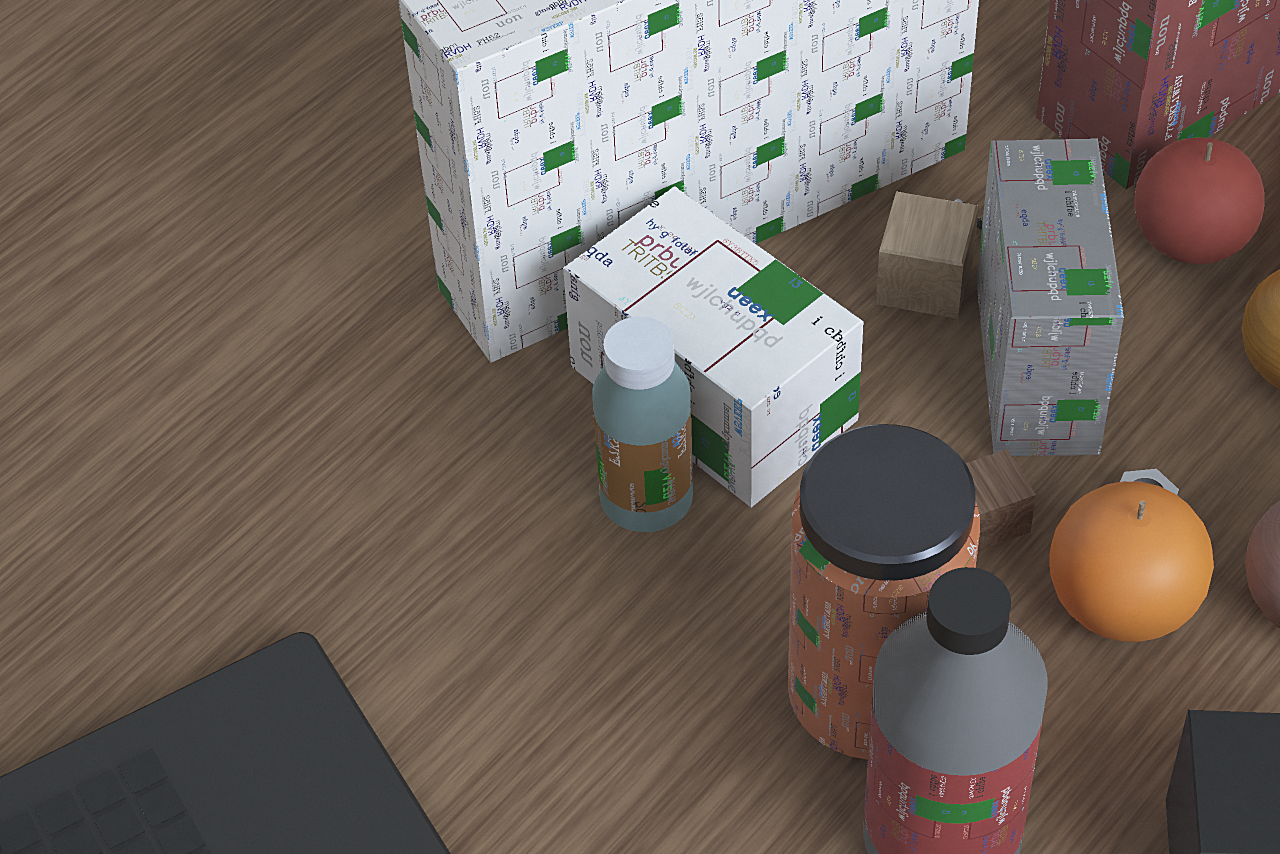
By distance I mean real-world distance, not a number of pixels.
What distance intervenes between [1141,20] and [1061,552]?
27.4 centimetres

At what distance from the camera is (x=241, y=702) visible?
1.118 meters

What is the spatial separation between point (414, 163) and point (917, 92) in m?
0.260

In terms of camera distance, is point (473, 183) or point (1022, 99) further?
point (1022, 99)

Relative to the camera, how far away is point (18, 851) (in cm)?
107.6

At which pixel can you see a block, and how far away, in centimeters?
(1001, 498), 115.3 centimeters

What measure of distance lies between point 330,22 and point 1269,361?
1.749 ft

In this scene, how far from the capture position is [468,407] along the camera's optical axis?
1231 mm

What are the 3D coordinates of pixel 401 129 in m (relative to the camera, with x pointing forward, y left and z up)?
(1.348, 0.123, 0.154)

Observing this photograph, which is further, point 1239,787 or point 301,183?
point 301,183

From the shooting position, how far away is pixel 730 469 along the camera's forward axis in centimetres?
118.1

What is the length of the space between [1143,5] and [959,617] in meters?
0.397

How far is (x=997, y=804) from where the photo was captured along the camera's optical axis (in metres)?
1.006

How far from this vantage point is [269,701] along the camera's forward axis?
1118 millimetres

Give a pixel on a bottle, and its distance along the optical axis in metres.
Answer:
(954,725), 0.966 metres

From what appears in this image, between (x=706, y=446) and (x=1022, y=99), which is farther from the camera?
(x=1022, y=99)

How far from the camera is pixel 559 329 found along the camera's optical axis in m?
1.256

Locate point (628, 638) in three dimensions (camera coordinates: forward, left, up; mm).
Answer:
(1147, 5, -93)

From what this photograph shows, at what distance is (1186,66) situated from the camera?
1.263 metres
